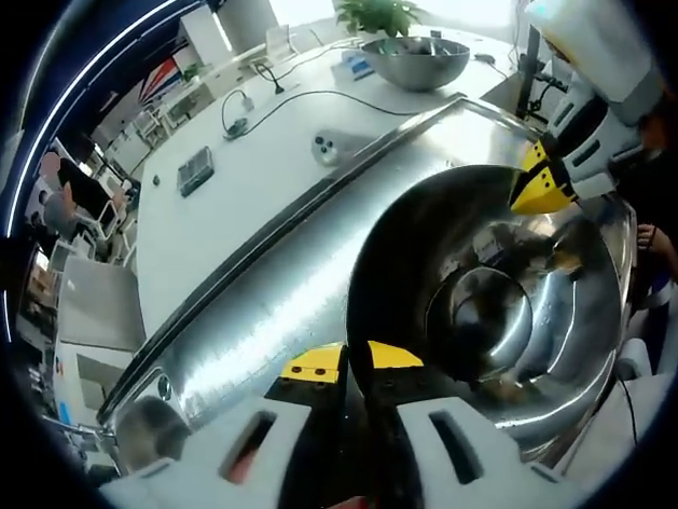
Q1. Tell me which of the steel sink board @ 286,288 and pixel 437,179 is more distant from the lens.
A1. the steel sink board @ 286,288

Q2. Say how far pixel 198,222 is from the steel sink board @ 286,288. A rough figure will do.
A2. 12 in

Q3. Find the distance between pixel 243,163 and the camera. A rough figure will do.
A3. 18 in

